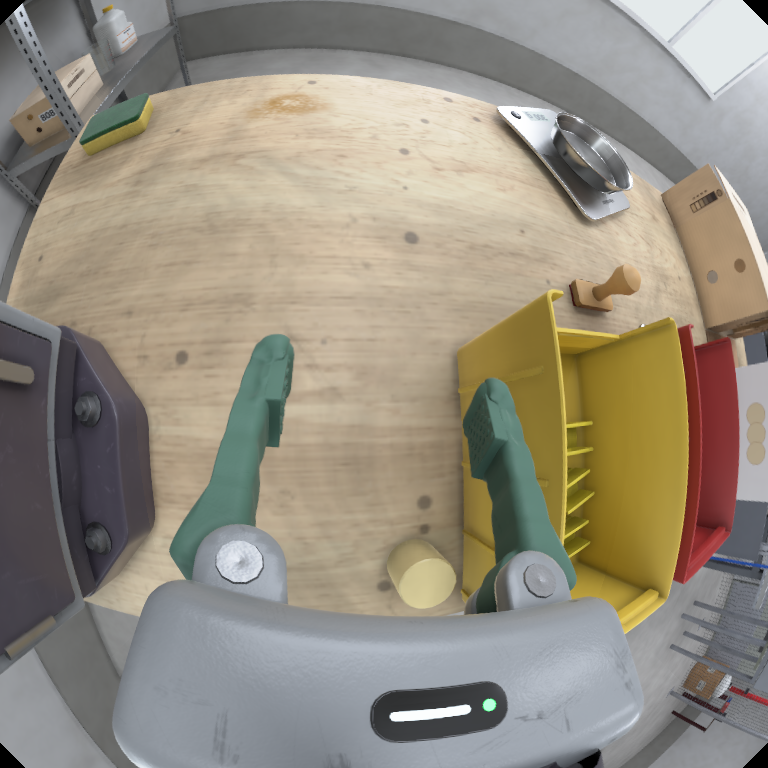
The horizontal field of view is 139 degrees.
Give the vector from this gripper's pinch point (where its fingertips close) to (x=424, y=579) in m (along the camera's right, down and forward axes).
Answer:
(0.028, 0.135, 0.054)

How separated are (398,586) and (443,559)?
37 mm

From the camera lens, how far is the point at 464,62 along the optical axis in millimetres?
1533

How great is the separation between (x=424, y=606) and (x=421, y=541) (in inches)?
2.15

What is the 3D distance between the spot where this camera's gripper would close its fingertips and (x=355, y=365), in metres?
0.110

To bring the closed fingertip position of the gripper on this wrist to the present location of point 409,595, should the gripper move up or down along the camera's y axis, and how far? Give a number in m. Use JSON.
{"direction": "down", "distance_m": 0.146}

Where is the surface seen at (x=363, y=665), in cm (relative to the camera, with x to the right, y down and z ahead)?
(-0.3, 3.6, 2.9)

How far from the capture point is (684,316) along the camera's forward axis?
36.7 cm

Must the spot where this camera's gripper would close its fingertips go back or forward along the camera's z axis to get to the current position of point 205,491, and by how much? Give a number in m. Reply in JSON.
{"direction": "back", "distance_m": 0.075}

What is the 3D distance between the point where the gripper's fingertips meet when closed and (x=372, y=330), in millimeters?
122

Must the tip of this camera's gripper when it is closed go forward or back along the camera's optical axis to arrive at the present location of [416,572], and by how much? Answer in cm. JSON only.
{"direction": "forward", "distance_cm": 5.4}

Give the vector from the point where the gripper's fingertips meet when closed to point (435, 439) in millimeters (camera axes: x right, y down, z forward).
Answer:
(41, 43, 113)

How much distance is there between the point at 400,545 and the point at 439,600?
5.5 centimetres

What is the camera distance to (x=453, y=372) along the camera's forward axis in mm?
258

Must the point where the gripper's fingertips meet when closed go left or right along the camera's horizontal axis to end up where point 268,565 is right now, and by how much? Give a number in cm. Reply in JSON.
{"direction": "left", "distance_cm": 2.2}

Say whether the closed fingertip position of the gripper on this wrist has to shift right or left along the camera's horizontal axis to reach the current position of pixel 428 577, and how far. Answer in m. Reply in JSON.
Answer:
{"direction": "right", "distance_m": 0.031}

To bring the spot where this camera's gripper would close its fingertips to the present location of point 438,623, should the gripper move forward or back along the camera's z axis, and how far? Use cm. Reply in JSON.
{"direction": "back", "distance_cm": 9.8}

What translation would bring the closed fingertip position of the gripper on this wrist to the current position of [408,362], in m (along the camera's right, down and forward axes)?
(0.019, -0.018, 0.116)

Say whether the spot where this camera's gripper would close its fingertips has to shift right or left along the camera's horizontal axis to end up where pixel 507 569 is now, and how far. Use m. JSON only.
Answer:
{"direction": "right", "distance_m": 0.028}

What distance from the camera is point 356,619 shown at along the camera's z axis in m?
0.037
